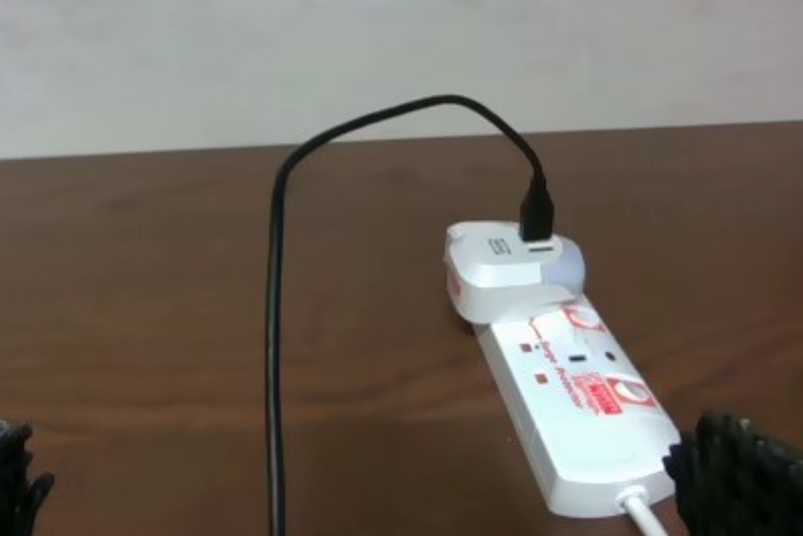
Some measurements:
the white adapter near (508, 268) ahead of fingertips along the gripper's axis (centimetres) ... 23
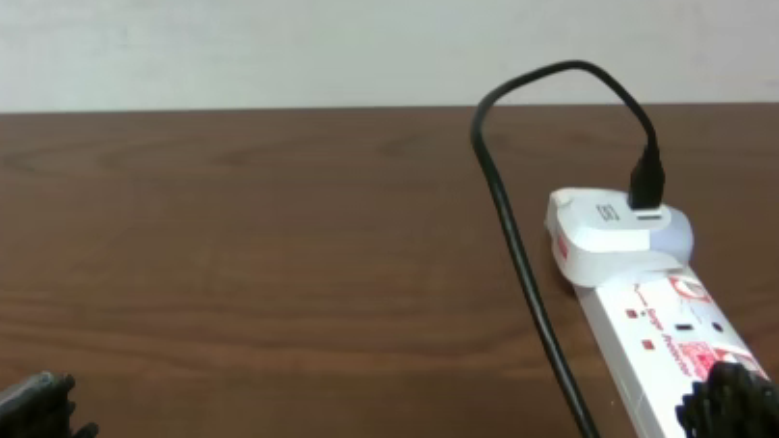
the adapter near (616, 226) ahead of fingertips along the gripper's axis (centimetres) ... 23
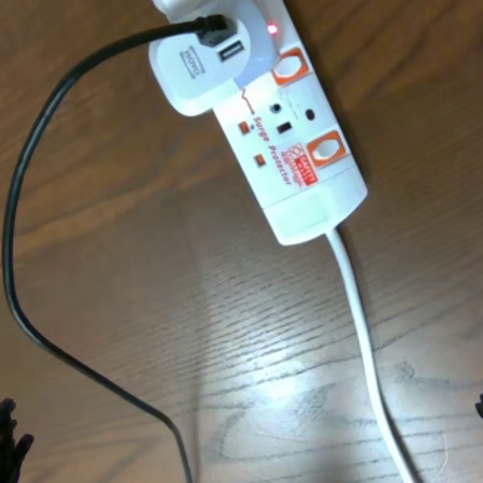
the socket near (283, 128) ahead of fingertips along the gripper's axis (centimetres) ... 23
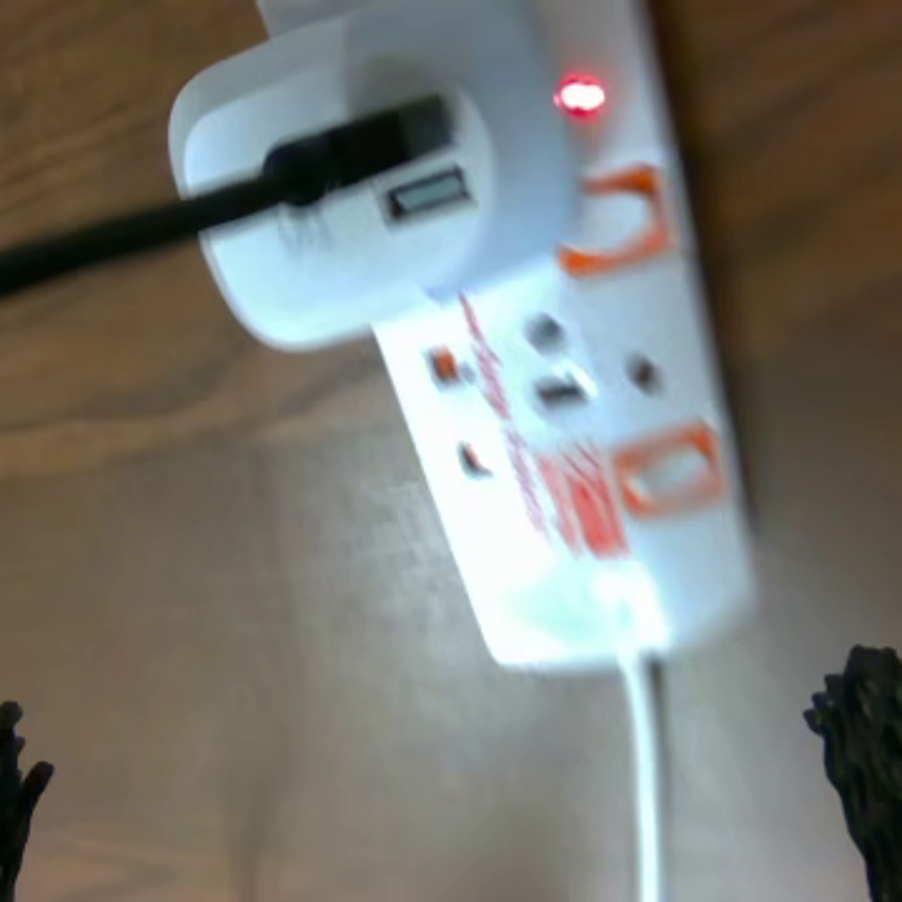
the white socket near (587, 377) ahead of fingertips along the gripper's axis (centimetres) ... 9
